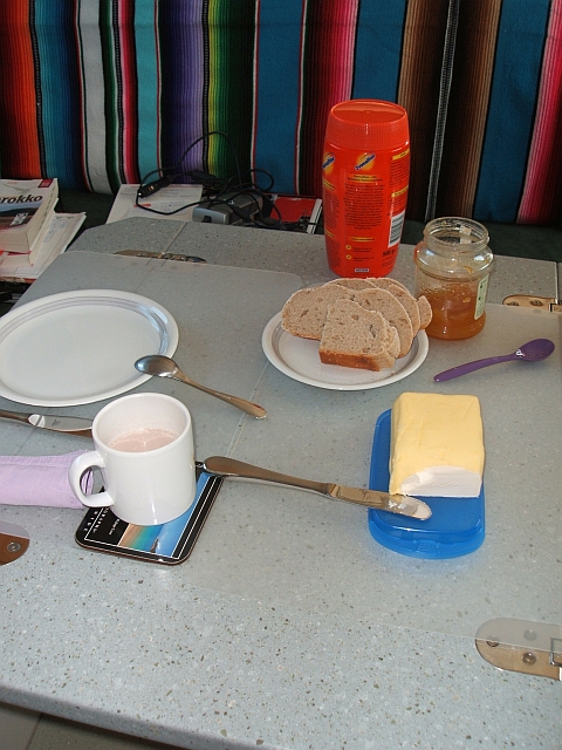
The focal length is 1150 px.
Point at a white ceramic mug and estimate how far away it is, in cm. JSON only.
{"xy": [141, 459], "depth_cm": 89.9}
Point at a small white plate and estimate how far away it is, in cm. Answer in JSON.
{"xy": [331, 375], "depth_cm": 111.1}
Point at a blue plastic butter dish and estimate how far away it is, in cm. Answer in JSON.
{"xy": [415, 532], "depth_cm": 92.5}
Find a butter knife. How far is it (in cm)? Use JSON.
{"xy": [322, 489], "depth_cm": 95.7}
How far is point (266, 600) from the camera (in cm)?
89.3
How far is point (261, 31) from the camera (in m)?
1.825
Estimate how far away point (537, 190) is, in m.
1.825
